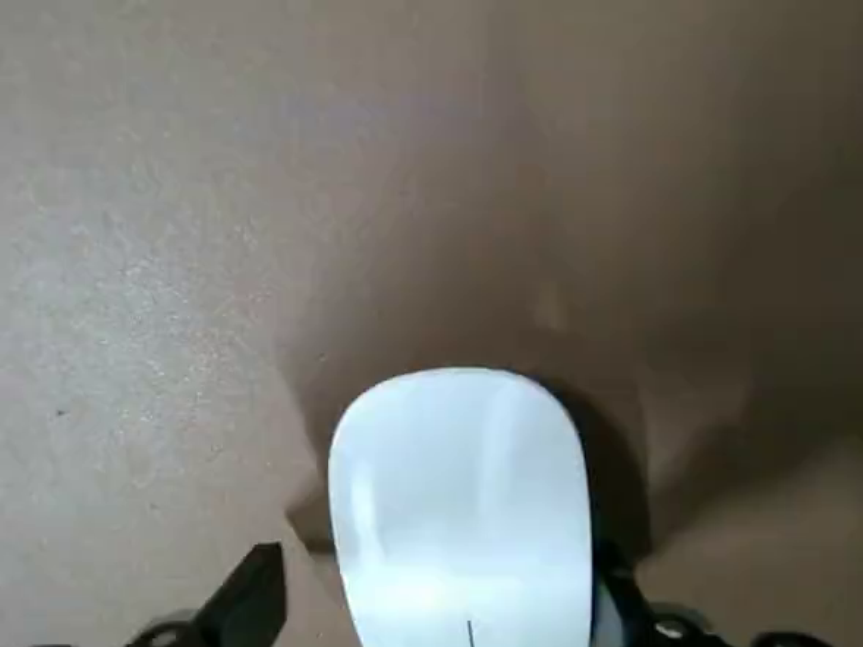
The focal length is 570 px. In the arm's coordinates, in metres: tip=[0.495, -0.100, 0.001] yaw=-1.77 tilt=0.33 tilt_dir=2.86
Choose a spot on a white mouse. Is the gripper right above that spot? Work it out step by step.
White mouse: at (460, 496)
Where the gripper would land: (439, 552)
Offset right in the image ≈ 0.007 m
Offset up in the image ≈ 0.036 m
Image right, in the arm's axes = (cos(yaw), sin(yaw)) = (cos(-1.77), sin(-1.77)) = (-0.198, -0.980)
Image up, in the arm's axes = (-sin(yaw), cos(yaw)) = (0.980, -0.198)
Move = offset right × image right + offset up × image up = 0.007 × (-0.198, -0.980) + 0.036 × (0.980, -0.198) = (0.034, -0.014) m
Goal = tip + move = (0.495, -0.100) + (0.034, -0.014) = (0.529, -0.114) m
Distance to move = √(0.034² + (-0.014)²) = 0.037 m
Lined up (within 0.02 m)? 0.037 ≥ 0.02, so no
